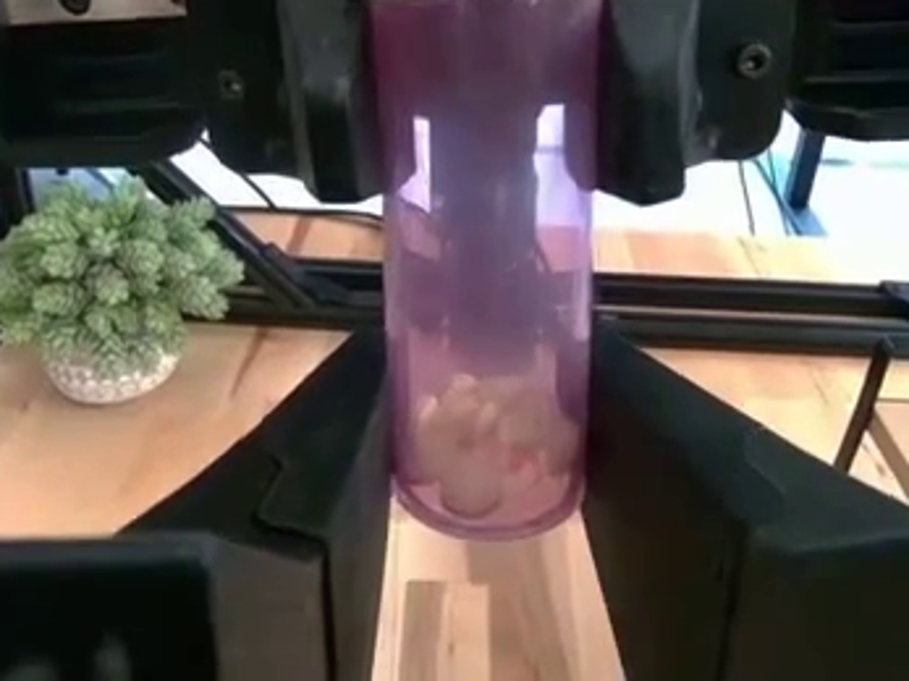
Which direction in the camera image, right or left, would you advise sending the gripper so it ends up nearer the potted plant at (116, 265)?
Answer: left
Is a small leftward camera yaw a good way to centre the potted plant at (116, 265)?
Answer: yes
